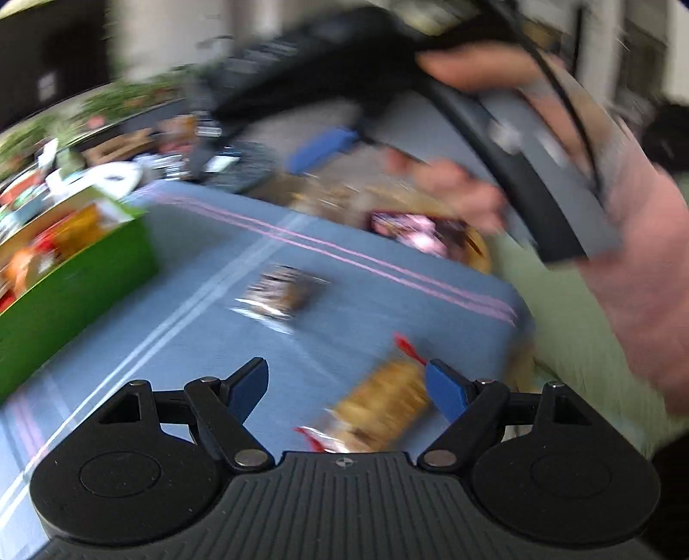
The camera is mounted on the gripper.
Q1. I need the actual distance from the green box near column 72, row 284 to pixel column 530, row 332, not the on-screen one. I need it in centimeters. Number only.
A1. 40.2

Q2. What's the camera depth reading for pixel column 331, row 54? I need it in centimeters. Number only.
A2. 9.5

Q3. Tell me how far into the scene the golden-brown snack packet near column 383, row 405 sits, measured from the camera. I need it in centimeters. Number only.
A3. 17.5

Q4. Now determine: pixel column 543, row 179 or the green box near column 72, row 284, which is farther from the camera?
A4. green box near column 72, row 284

